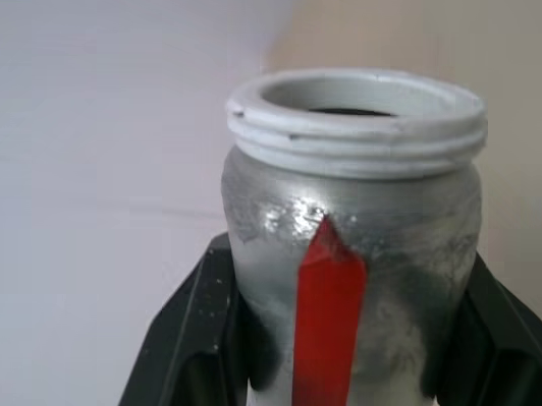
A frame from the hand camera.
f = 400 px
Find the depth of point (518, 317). ~61 mm
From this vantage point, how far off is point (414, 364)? ~63 mm
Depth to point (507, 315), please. ~62 mm
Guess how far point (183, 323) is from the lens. ~62 mm
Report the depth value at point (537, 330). ~60 mm
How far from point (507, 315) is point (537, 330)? ~5 mm
